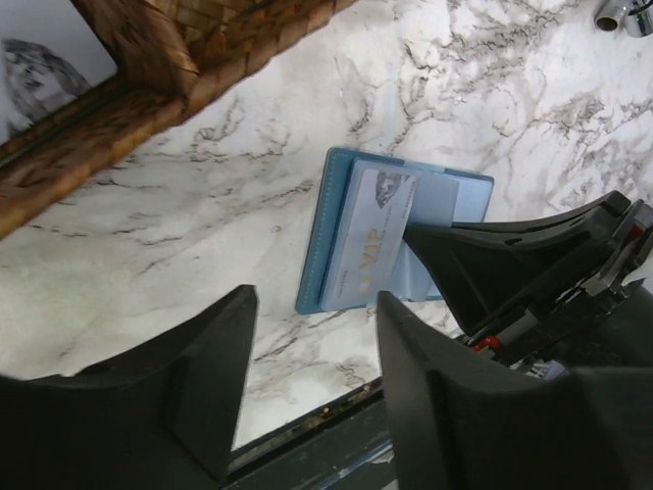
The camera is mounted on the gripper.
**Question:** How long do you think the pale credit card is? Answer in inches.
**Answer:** Physically, the pale credit card is about 3.8 inches in length.

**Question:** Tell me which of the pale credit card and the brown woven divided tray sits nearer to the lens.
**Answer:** Of the pale credit card and the brown woven divided tray, nearest the camera position is the brown woven divided tray.

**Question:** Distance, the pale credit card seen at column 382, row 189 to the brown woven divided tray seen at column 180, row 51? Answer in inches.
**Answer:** The Euclidean distance from the pale credit card seen at column 382, row 189 to the brown woven divided tray seen at column 180, row 51 measures 6.6 inches.

